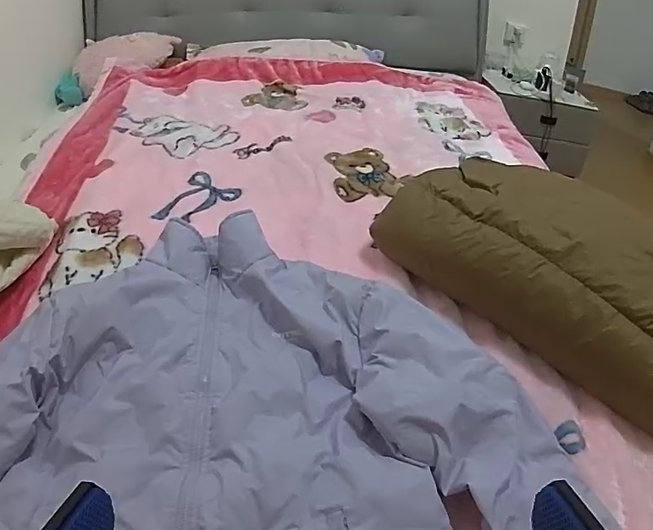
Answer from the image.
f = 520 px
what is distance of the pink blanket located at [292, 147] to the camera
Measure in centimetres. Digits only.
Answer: 117
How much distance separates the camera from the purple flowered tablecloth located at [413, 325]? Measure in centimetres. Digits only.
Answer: purple flowered tablecloth not found
